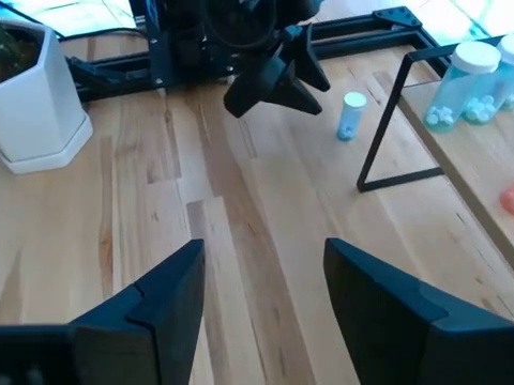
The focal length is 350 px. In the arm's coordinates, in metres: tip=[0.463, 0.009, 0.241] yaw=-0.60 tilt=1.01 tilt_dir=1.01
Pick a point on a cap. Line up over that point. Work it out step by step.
Cap: at (477, 57)
Going straight down, the gripper lands at: (266, 382)
Gap right in the image ≈ 0.141 m
Gap up in the image ≈ 0.151 m
Image right, in the arm's axes = (cos(yaw), sin(yaw)) = (cos(-0.60), sin(-0.60)) = (0.825, -0.565)
Image up, in the arm's axes = (-sin(yaw), cos(yaw)) = (0.565, 0.825)
Move = gap right · image right + gap up · image up = 0.141 · (0.825, -0.565) + 0.151 · (0.565, 0.825) = (0.202, 0.045) m
New position = tip + move = (0.463, 0.009) + (0.202, 0.045) = (0.665, 0.054) m
Length of the move = √(0.202² + 0.045²) = 0.207 m
Lined up to begin with (within 0.02 m)? 0.207 ≥ 0.02, so no
